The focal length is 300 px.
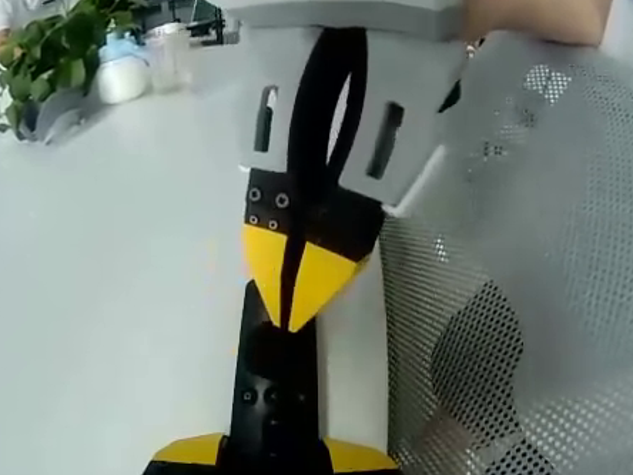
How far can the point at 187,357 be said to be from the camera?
0.135m

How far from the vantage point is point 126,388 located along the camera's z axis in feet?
0.378

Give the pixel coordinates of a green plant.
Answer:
(54, 57)

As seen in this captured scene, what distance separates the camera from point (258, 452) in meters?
0.086

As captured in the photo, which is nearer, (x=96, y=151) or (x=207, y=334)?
(x=207, y=334)

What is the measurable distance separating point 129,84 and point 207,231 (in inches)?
18.31

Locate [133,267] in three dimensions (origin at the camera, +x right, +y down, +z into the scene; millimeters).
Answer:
(-121, 16, 174)

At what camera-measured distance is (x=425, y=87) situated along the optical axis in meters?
0.080

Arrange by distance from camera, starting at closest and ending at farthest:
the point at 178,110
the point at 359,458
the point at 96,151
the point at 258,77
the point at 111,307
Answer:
the point at 359,458, the point at 258,77, the point at 111,307, the point at 96,151, the point at 178,110

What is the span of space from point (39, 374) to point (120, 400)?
0.213 feet

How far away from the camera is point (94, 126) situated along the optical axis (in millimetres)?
381

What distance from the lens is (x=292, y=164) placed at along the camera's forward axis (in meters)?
0.105

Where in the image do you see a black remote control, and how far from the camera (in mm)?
(273, 414), 98 mm

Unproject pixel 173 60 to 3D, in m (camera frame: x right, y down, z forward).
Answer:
(-0.241, -0.338, 0.438)

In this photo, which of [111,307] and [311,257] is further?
[111,307]

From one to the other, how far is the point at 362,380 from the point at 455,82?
0.134m

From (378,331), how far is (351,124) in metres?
0.112

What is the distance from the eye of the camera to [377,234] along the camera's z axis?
0.329 feet

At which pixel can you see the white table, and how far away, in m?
[33, 335], 0.122 m

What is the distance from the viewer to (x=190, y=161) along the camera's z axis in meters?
0.279
